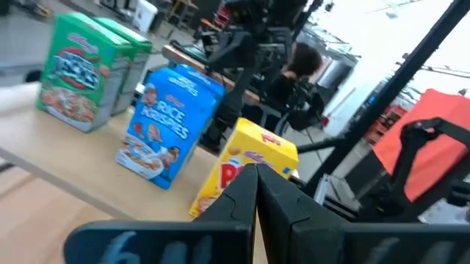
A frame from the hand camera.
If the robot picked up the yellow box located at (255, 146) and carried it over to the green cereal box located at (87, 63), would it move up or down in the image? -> up
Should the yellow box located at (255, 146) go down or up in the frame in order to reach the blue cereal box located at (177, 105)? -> up
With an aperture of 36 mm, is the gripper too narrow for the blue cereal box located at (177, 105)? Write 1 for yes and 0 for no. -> 1
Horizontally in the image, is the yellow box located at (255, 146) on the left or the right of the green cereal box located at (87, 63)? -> right
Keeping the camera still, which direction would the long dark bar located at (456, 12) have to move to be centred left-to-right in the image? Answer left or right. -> left
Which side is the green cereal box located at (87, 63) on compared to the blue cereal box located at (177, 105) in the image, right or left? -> left
